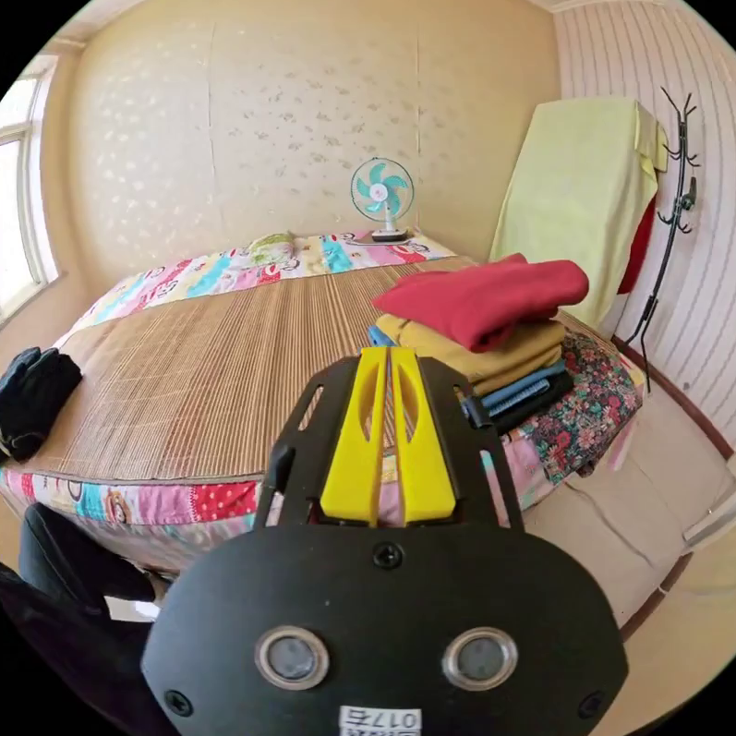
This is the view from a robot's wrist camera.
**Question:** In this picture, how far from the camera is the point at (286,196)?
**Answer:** 1.38 m

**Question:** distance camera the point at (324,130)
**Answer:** 1.16 m

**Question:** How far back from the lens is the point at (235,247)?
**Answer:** 1.51 m

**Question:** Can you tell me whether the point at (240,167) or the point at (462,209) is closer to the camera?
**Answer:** the point at (240,167)

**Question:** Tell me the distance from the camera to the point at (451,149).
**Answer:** 1.27 m

